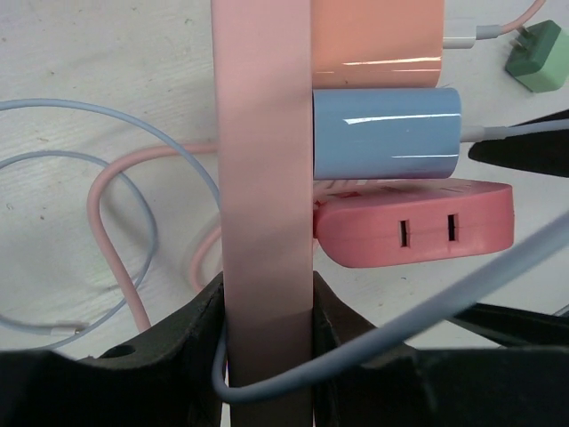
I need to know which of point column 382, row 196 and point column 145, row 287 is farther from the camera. Point column 145, row 287.
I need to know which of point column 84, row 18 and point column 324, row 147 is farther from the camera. Point column 84, row 18.
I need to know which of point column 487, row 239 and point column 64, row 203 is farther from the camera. Point column 64, row 203.
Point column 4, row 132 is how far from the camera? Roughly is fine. Roughly 207 mm.
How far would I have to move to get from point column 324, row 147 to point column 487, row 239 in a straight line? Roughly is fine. Roughly 49 mm.
